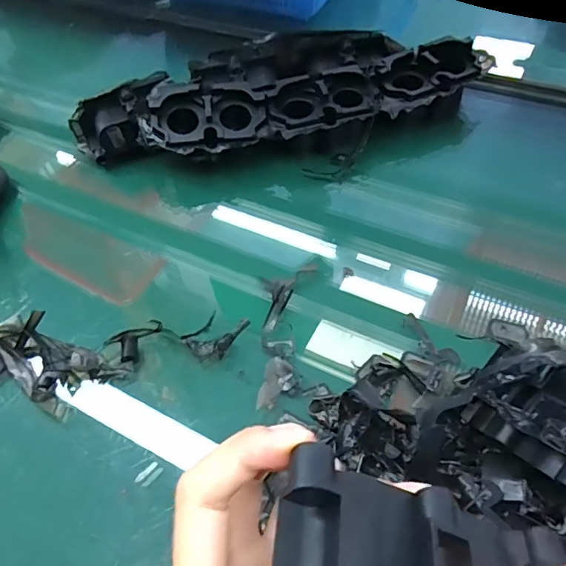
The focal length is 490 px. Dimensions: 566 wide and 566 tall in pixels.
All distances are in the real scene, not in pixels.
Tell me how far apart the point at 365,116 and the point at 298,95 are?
0.064 metres

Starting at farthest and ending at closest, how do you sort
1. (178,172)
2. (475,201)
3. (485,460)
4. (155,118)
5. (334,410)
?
1. (475,201)
2. (178,172)
3. (155,118)
4. (334,410)
5. (485,460)

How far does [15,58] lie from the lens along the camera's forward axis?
35.45 inches

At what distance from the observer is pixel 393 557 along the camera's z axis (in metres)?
0.141

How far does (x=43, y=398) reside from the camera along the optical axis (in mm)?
320

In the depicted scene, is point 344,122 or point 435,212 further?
point 435,212

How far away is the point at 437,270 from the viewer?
843 mm

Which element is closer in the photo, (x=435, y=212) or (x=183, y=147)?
(x=183, y=147)

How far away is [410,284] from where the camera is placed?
4.215 ft

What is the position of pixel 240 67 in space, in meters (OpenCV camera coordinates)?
(-0.039, -0.199, 0.448)

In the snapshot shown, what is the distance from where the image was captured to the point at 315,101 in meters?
0.435

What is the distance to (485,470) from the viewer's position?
0.247 m

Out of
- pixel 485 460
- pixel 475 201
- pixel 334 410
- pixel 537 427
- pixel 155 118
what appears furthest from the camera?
pixel 475 201

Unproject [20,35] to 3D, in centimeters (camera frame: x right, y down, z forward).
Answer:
(-47.3, -44.6, 87.3)

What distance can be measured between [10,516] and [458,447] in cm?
26.3

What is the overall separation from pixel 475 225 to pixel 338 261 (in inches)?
21.34

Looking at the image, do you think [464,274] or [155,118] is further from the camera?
[464,274]

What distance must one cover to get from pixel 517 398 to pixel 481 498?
0.054m

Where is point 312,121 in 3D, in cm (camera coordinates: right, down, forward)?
(2.5, -13.9, 41.9)

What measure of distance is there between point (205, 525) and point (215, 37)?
679 mm

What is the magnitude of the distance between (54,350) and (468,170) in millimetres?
657

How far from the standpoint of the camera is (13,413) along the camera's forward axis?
32.4 cm

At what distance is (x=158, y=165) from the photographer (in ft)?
1.570
